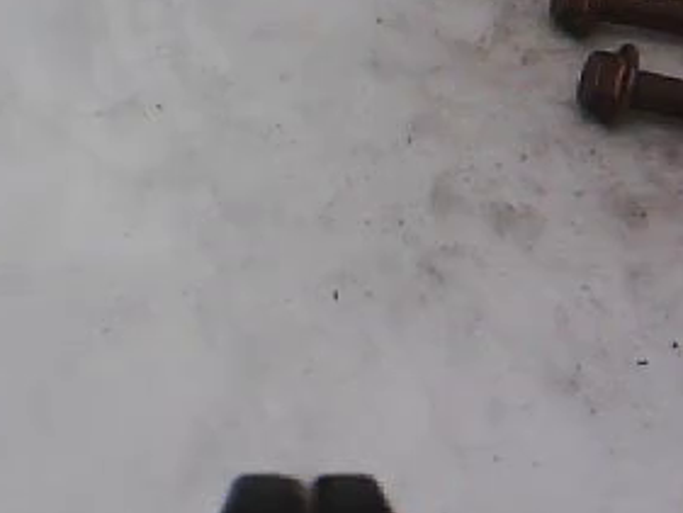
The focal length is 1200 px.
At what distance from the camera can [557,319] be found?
0.26 m

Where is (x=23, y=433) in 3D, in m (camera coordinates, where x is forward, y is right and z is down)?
(0.220, -0.059, 0.033)

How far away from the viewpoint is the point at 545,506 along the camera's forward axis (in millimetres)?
227

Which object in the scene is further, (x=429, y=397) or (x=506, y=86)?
(x=506, y=86)

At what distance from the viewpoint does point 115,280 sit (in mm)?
245

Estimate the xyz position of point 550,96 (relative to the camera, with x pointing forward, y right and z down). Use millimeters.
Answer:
(302, 52, -40)

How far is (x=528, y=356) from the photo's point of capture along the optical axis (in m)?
0.25

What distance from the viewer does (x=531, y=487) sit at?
0.23 m

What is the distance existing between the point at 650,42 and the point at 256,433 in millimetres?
162

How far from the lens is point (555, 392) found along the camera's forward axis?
0.802 feet

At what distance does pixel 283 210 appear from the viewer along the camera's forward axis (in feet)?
0.87

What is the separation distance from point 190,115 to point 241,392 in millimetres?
77

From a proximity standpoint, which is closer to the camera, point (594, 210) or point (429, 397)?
point (429, 397)

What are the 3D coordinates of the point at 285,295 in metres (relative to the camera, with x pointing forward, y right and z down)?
(0.250, -0.012, 0.008)

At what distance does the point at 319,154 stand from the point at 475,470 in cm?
8.5

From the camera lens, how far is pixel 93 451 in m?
0.22

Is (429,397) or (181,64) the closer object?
(429,397)

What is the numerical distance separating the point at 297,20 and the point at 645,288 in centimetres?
11.0

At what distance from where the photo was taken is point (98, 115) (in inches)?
10.81

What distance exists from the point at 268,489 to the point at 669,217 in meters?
0.19

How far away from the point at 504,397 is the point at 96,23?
0.452 ft
